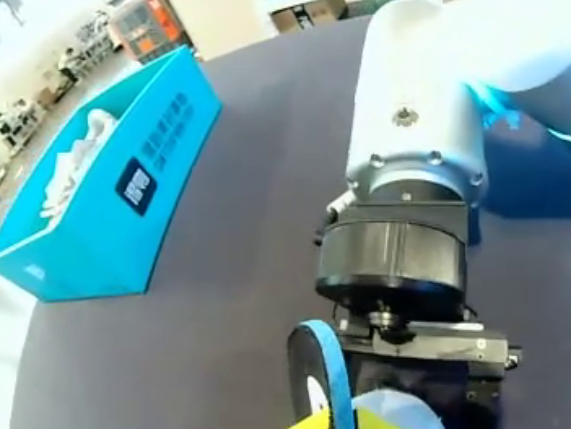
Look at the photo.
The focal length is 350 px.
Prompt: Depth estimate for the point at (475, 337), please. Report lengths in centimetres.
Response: 14.8

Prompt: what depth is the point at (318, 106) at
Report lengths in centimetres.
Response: 47.7

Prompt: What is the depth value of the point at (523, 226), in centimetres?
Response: 24.7

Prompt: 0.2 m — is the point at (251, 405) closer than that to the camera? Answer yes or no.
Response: No.

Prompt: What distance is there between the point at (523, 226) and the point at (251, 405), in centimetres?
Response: 27.8

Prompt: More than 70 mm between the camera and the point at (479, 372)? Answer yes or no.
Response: Yes.

